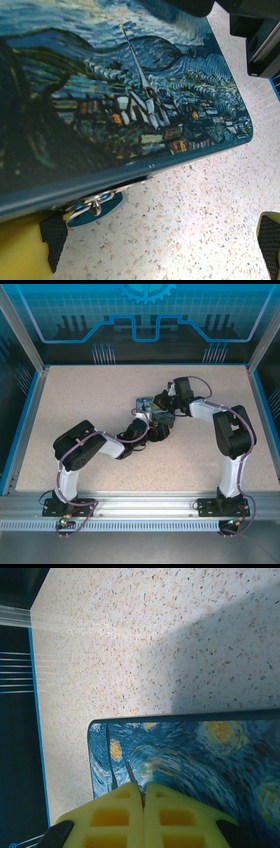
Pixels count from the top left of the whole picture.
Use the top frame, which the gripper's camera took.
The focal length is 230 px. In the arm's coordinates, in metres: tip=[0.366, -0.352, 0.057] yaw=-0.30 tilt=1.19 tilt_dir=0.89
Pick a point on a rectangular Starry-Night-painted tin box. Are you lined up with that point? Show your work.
Rectangular Starry-Night-painted tin box: pixel (145, 87)
Where the gripper would land if it went straight down: (104, 235)
Error right in the picture ≈ -0.037 m (as if seen from straight overhead; perspective puts the point's pixel right of the landing spot)
Error up in the picture ≈ 0.026 m
Picture right, in the arm's axes = (cos(yaw), sin(yaw)) = (cos(-0.30), sin(-0.30)) = (0.955, -0.296)
Picture up, in the arm's axes = (-sin(yaw), cos(yaw)) = (0.296, 0.955)
Move = error right · picture right + error up · picture up = -0.037 · (0.955, -0.296) + 0.026 · (0.296, 0.955) = (-0.028, 0.036) m
Goal = tip + move = (0.366, -0.352) + (-0.028, 0.036) = (0.338, -0.316) m
Distance to move = √((-0.028)² + 0.036²) = 0.046 m
Lined up (within 0.02 m)? 0.046 ≥ 0.02, so no
